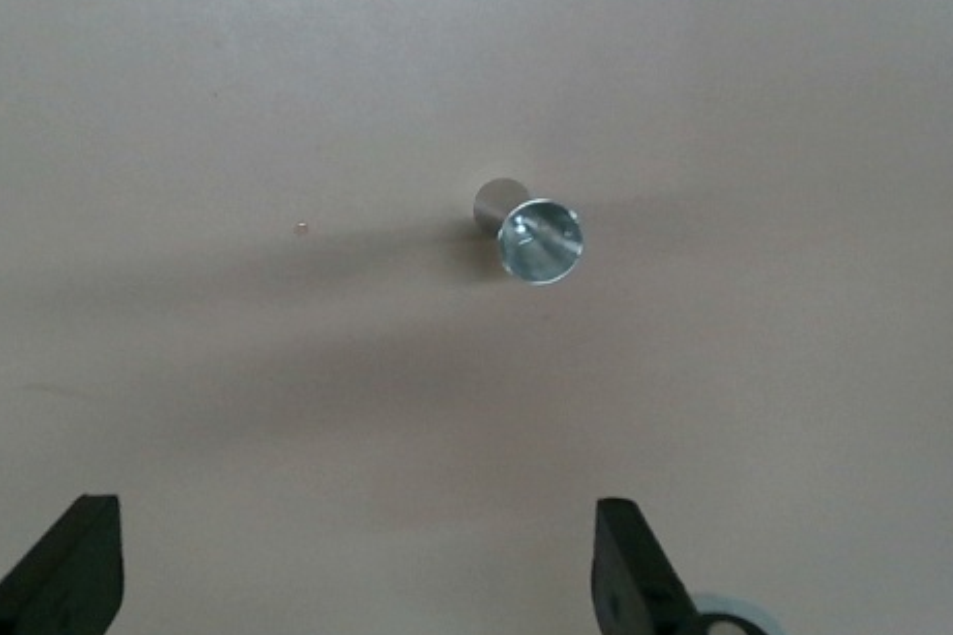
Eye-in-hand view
Do we move right or left to line up with the jigger at (540, 240)?
Answer:
To reach the jigger at (540, 240), the hand has to go right.
on the wrist cam picture how far up or down is the jigger at (540, 240) from where the fingers aim
Use cm.
Answer:
Aligning the fingers with the jigger at (540, 240), as seen in the wrist camera, takes a vertical move of 2.0 centimeters up.
What forward distance along the tool axis separates the fingertips from the jigger at (540, 240) in cm?
Answer:
Only counting the approach direction, the jigger at (540, 240) is forward of the fingertip plane by 28.7 centimeters.
